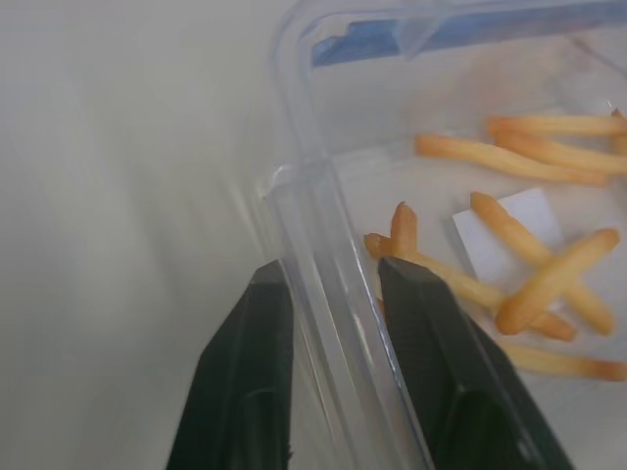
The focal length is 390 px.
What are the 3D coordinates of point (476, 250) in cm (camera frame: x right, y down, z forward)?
(6.3, 0.5, 14.9)

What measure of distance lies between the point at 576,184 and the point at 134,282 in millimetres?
179

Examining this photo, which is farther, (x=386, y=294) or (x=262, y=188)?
(x=262, y=188)

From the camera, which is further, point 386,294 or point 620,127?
point 620,127

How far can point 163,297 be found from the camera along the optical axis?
0.125m

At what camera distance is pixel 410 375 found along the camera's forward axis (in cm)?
7.5

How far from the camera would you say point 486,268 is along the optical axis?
5.79 inches

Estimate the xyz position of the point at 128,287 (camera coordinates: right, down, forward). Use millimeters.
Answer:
(-60, 17, 124)

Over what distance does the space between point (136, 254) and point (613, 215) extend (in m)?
0.194

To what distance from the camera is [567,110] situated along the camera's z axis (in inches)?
7.13

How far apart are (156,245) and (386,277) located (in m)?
0.081

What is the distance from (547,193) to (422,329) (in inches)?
4.95

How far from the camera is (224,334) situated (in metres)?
0.070

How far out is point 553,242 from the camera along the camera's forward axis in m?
0.155

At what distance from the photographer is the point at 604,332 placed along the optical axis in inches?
5.49

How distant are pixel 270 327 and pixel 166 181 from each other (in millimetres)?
89

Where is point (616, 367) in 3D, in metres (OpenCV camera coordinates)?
(0.106, 0.046, 0.134)

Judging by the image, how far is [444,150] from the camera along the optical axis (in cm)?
14.9

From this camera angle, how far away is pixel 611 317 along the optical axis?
0.467ft

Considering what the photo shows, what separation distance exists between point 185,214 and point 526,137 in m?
0.138
